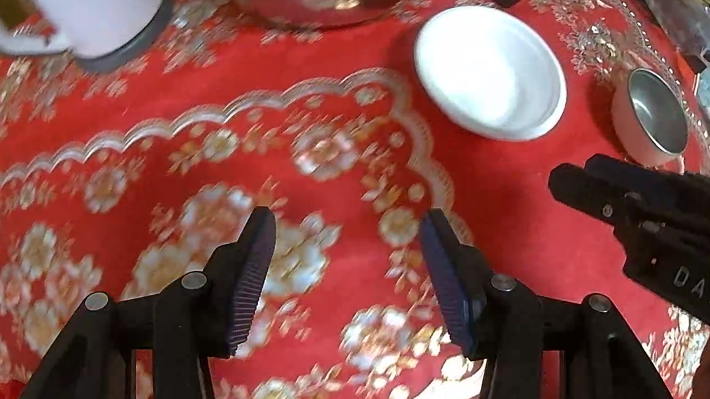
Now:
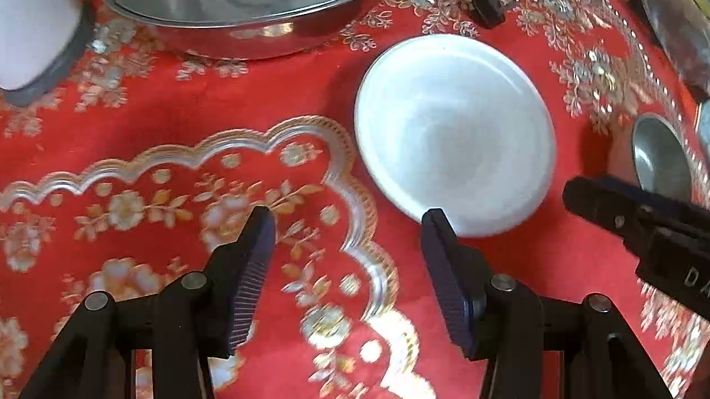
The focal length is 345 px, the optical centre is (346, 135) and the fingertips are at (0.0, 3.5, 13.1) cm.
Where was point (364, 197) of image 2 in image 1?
[423, 126]
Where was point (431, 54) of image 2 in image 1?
[470, 21]
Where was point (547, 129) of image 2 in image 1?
[560, 82]
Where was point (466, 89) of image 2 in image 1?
[496, 49]
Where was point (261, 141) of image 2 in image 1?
[338, 87]
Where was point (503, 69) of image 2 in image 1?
[524, 35]
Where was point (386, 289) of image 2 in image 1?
[445, 195]
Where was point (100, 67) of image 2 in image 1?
[185, 37]
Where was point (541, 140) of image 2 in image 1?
[556, 89]
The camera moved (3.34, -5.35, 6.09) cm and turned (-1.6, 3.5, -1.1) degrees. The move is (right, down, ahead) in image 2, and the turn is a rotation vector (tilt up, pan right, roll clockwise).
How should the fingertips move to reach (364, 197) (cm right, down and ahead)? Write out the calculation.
Match in image 1: (423, 126)
Lens distortion: small
Without the rotation = (423, 126) rotated by (1.6, -3.5, 1.1) degrees = (401, 118)
Shift in y = 118 − 197 = -79 px
Pixels from centre = 118 − 135 = -17 px
Depth = (focal length × move down − pixels from centre × move ahead) / shift = (345 × (-5.35) − (-17) × 6.09) / (-79) = (-1845.75 − (-103.53)) / (-79) = -1742.22 / (-79) = 22.1 cm
Right of the camera = (x − centre x) × depth / focal length = (364 − 346) × 22.1 / 345 = 1.2 cm
Down from the camera = (y − centre y) × depth / focal length = (197 − 135) × 22.1 / 345 = 4.0 cm
From the fingertips = (right, down, depth) − fingertips = (1.2, 4.0, 22.1) − (0.0, 3.5, 13.1) = (1.2, 0.5, 9.0) cm
Would the fingertips close on that exact spot? no
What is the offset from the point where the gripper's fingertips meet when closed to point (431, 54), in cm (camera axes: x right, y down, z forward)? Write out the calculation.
Match in image 1: (470, 21)
Lens distortion: too large to triangulate
Depth ≈ 21.9 cm
Right of the camera ≈ 5.6 cm
Down from the camera ≈ -5.3 cm
From the fingertips = (right, down, depth) − fingertips = (5.6, -5.3, 21.9) − (0.0, 3.5, 13.1) = (5.6, -8.8, 8.8) cm
Would the fingertips close on that exact spot? no
